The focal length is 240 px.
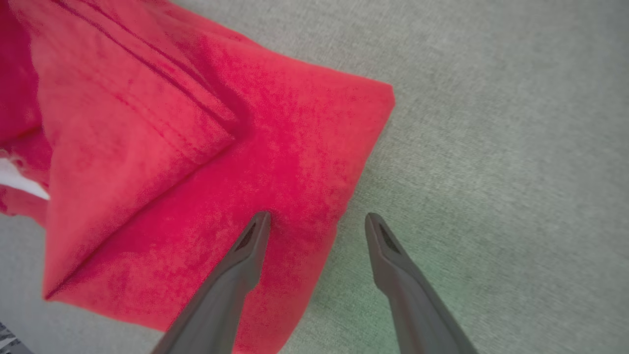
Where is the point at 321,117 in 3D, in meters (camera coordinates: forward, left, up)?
(0.114, -0.003, 0.028)

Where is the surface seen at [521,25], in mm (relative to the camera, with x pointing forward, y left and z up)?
(130, -116, 84)

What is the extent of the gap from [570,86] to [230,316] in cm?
19.1

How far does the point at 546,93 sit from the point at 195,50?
0.187m

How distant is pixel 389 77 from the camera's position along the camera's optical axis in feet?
0.419

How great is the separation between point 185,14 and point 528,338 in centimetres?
25.0

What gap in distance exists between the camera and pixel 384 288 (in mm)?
83

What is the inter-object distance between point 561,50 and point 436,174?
102 mm

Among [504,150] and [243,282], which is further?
[504,150]

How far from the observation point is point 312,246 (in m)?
0.119

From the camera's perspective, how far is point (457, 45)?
5.07 inches

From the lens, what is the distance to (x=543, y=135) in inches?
4.74

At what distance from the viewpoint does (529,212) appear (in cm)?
11.7

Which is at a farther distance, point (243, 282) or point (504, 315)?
point (504, 315)

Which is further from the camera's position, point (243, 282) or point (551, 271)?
point (551, 271)

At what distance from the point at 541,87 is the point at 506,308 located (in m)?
0.115

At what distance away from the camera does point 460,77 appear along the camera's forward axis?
126mm

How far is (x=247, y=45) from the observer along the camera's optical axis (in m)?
0.128

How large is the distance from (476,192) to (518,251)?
3.5 centimetres

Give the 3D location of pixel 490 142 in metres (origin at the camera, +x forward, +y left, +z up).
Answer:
(0.121, -0.089, 0.017)

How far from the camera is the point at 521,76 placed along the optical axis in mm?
125
